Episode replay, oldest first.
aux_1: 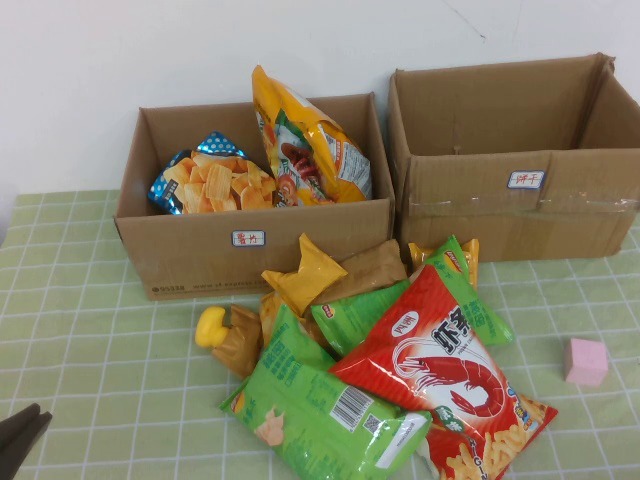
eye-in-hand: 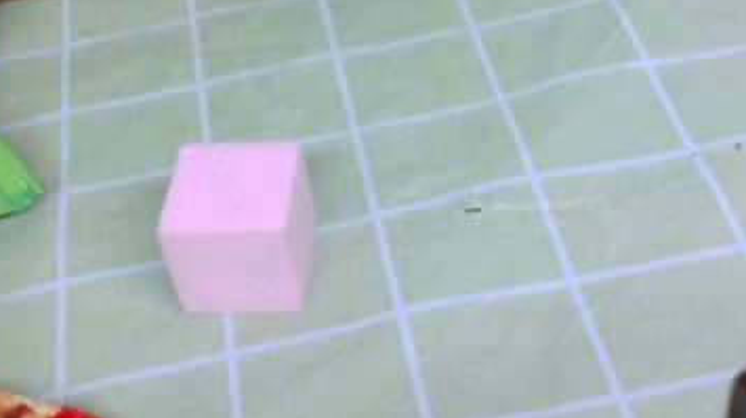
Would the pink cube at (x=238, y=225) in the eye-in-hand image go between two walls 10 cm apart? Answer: yes
